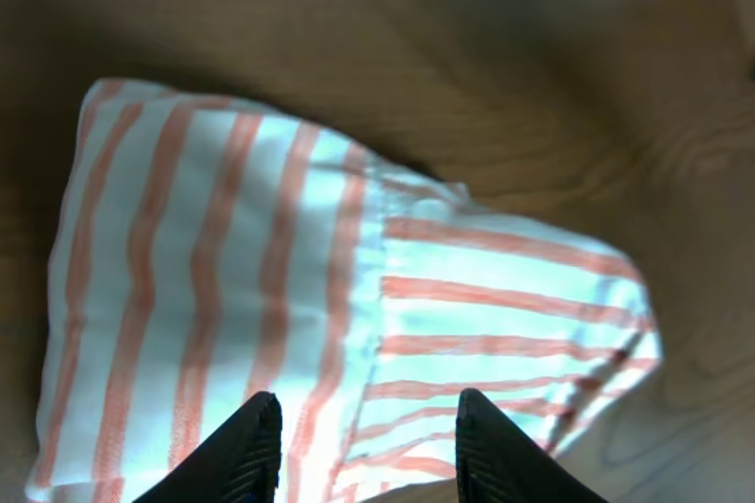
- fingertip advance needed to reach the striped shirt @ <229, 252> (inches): 4.3
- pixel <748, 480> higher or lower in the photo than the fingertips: lower
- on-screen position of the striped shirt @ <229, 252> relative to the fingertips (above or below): above
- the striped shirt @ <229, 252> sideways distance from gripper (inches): left 2.2
